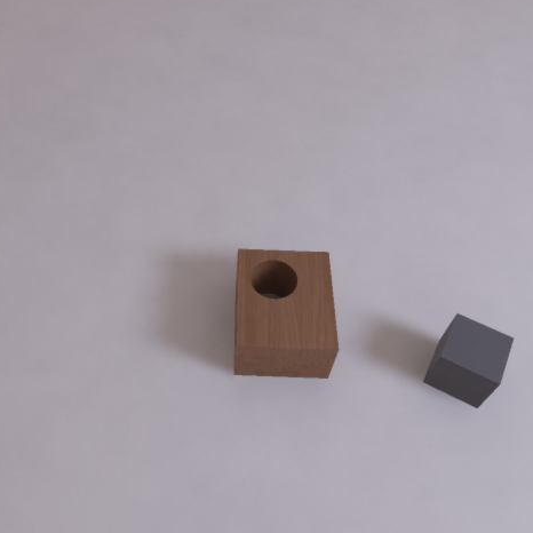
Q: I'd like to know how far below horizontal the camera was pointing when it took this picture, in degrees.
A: 53
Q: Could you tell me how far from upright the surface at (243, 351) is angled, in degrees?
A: 1
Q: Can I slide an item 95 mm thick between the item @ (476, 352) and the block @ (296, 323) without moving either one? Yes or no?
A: No
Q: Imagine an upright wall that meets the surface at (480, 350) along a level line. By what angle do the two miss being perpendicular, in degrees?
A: 0
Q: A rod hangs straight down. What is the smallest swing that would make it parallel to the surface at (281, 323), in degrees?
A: 90
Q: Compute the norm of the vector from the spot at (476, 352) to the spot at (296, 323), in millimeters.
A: 109
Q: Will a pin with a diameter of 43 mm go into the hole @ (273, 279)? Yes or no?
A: No
